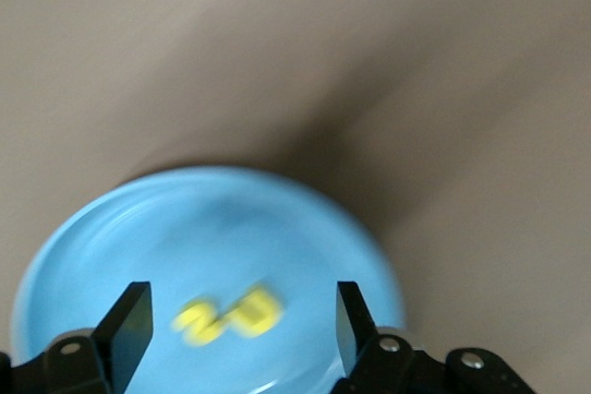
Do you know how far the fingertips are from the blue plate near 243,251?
5.9 centimeters

